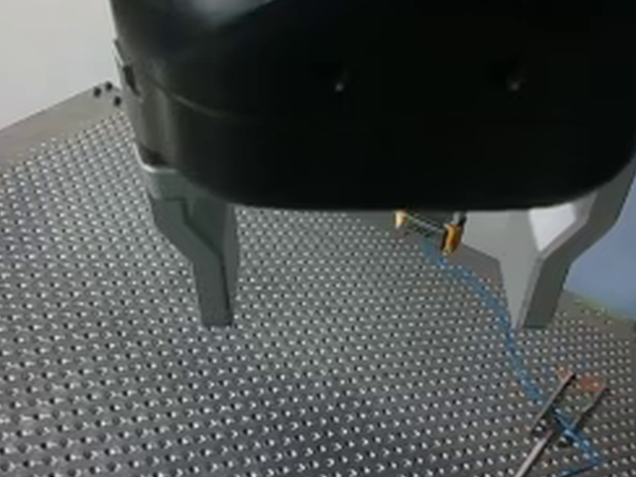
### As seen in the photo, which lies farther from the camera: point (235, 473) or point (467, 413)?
Point (467, 413)

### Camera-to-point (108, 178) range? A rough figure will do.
35 inches

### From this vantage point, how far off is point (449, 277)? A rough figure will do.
38 inches

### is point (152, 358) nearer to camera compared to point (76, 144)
Yes

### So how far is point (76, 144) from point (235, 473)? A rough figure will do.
20 inches

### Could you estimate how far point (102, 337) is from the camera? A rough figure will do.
27 inches

